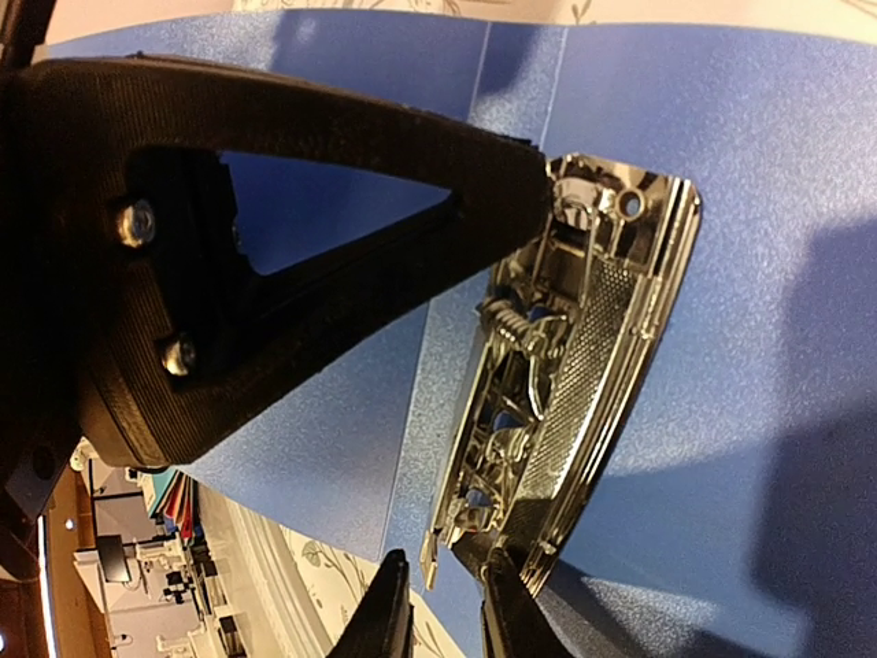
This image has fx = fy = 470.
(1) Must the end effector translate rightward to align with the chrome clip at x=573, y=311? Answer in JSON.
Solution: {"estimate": true}
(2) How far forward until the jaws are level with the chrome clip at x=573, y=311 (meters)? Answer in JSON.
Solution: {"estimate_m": 0.010}
